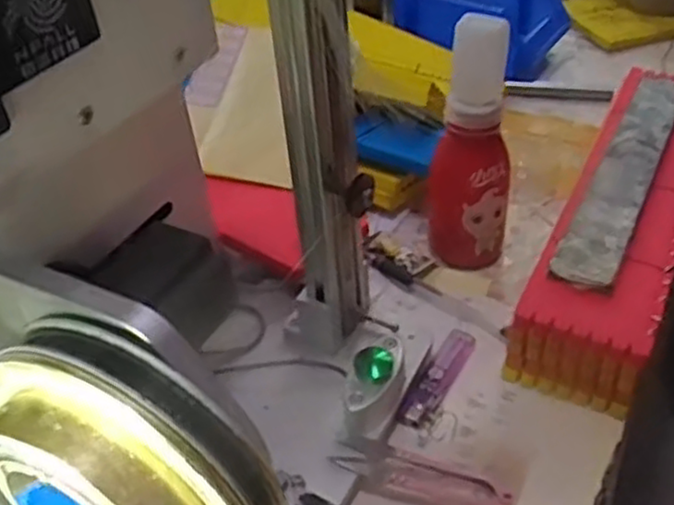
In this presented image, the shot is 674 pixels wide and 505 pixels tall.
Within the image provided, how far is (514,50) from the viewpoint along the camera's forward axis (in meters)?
0.737

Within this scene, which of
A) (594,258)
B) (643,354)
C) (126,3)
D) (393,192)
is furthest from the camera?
(393,192)

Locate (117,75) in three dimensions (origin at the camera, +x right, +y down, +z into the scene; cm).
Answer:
(-10.7, -8.7, 36.7)

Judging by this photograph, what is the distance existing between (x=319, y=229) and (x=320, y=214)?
11 millimetres

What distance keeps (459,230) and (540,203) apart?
0.108 metres

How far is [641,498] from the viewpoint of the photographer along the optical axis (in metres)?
1.081

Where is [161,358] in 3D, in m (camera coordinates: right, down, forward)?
(-0.057, 0.034, 0.245)

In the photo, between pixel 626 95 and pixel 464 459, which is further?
pixel 626 95

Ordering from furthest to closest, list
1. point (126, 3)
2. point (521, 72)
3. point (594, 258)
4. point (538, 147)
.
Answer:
point (521, 72)
point (538, 147)
point (594, 258)
point (126, 3)

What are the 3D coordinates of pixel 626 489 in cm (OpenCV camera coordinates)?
(43.1, 35.3, 109.1)

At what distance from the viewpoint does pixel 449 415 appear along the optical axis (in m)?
0.465

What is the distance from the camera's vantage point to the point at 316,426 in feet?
1.449

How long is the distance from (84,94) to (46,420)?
0.561 feet

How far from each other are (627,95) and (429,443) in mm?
363

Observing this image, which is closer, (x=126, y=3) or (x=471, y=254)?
(x=126, y=3)

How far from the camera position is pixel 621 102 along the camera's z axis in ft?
2.054

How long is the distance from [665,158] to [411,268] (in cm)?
21.4

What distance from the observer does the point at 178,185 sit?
1.615 feet

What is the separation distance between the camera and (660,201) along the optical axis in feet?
1.689

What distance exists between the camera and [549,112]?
0.713 metres

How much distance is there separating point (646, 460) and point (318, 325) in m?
0.813

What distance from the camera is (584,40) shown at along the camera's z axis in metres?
0.803

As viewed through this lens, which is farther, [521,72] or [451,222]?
[521,72]
